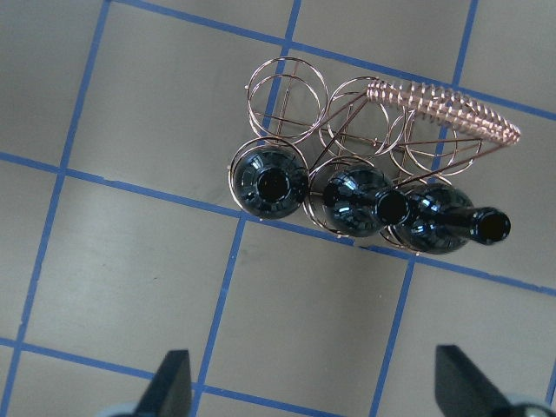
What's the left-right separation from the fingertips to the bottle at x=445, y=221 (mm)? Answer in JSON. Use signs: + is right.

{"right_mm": 129}

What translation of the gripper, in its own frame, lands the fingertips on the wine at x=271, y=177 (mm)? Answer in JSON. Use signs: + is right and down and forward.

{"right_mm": -18, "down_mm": -69, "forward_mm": 129}

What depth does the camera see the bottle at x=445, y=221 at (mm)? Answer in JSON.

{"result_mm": 344}

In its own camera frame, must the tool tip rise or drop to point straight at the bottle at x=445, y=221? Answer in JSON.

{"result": "up"}

